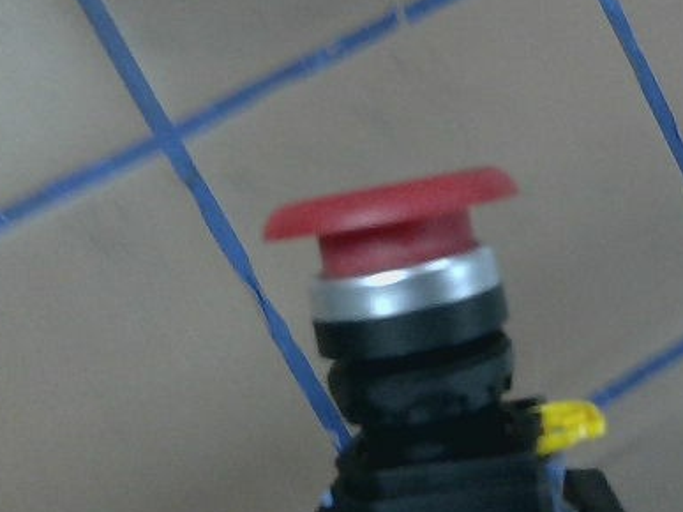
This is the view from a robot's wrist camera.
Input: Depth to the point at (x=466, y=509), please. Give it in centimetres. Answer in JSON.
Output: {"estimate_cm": 13.2}
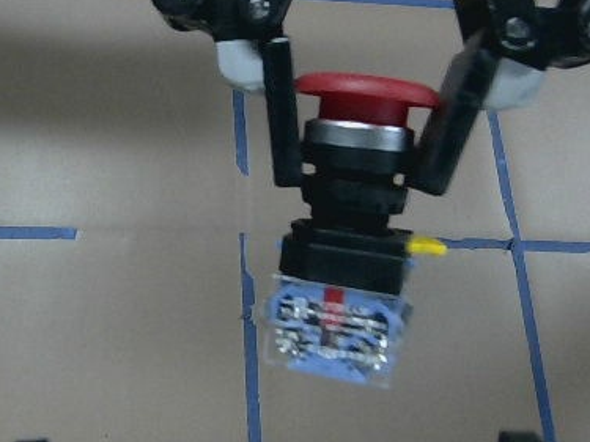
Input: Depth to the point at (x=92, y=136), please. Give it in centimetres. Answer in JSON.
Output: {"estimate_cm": 59.6}
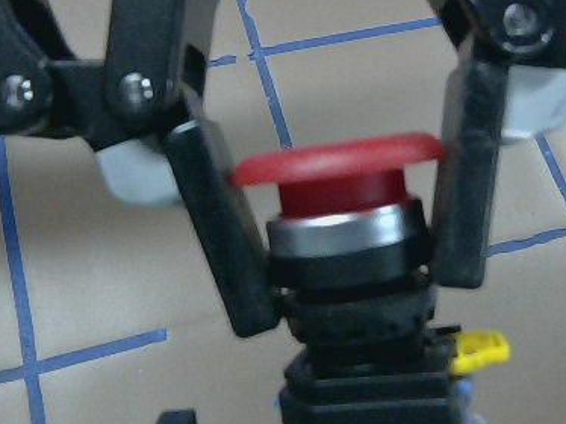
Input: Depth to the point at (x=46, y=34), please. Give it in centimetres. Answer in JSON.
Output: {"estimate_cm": 13.0}
